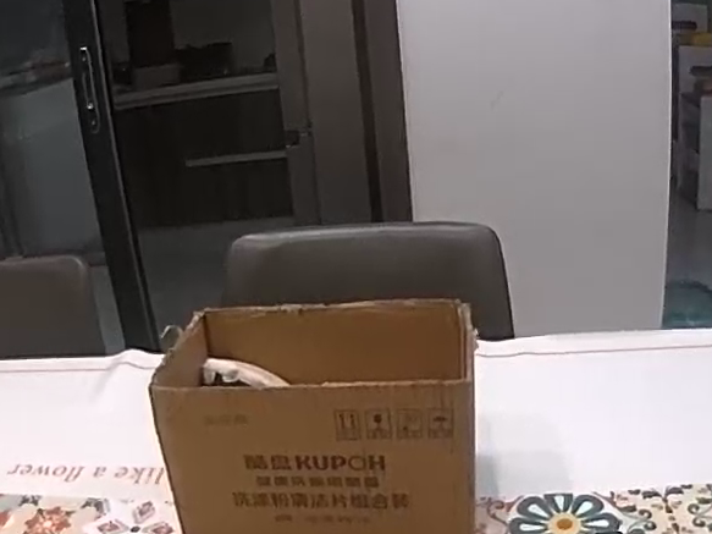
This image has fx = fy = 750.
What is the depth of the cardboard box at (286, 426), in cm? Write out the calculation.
Physical size ≈ 23.1 cm
Edges: (157, 428), (473, 425)
Size in pixels = √((473 - 157)² + (428 - 425)²) = 316 px
Distance = focal length · physical size / size in pixels = 750 · 23.1 / 316 = 54.8 cm
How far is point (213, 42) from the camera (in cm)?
375.5
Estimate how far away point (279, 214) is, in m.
3.756
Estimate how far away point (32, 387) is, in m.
0.891
